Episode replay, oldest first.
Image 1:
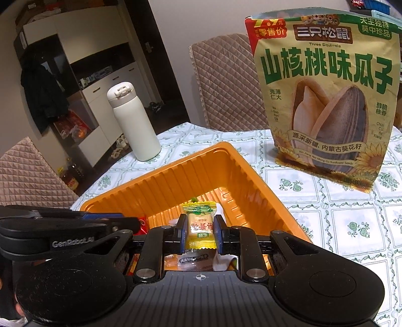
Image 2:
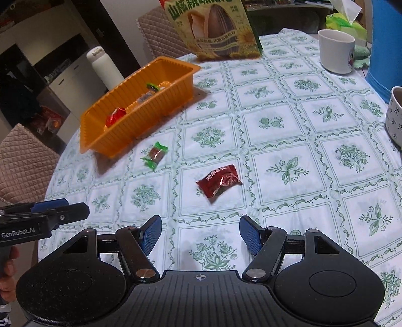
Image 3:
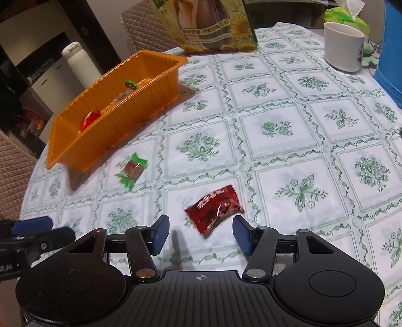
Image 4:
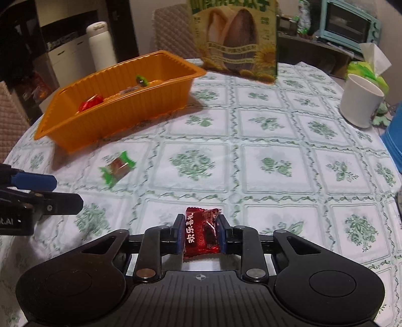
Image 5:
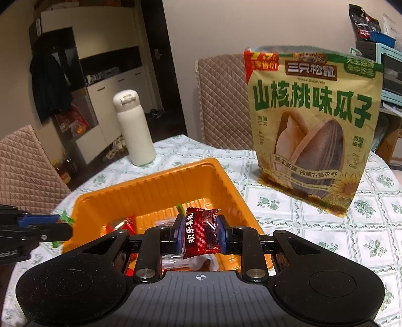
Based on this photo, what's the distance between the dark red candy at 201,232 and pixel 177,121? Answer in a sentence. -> The estimated distance from pixel 177,121 to the dark red candy at 201,232 is 2689 mm.
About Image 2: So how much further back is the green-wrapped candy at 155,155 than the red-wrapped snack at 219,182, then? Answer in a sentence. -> The distance from the camera to the green-wrapped candy at 155,155 exceeds that to the red-wrapped snack at 219,182 by 69 mm.
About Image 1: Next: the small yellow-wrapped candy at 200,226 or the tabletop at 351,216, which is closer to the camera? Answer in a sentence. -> Between the tabletop at 351,216 and the small yellow-wrapped candy at 200,226, the nearer to the camera turns out to be the small yellow-wrapped candy.
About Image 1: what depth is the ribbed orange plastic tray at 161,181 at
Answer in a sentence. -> Along the camera's viewing axis, the ribbed orange plastic tray at 161,181 is 286 mm out.
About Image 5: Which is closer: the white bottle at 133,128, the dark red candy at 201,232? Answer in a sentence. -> Between the white bottle at 133,128 and the dark red candy at 201,232, the one closer to the camera is the dark red candy.
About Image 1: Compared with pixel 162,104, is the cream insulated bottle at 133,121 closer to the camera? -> Yes
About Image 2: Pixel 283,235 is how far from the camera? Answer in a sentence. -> The camera sees pixel 283,235 at a depth of 83 mm.
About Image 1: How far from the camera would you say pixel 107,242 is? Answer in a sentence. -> Pixel 107,242 sits 77 mm from the camera.
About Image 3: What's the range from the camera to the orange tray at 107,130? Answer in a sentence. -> The distance between the lens and the orange tray at 107,130 is 259 mm.
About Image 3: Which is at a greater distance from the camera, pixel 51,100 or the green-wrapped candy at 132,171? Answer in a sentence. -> Of pixel 51,100 and the green-wrapped candy at 132,171, the one farther from the camera is pixel 51,100.
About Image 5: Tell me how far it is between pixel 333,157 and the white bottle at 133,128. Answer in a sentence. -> In the real scene, pixel 333,157 and the white bottle at 133,128 are separated by 405 mm, point to point.
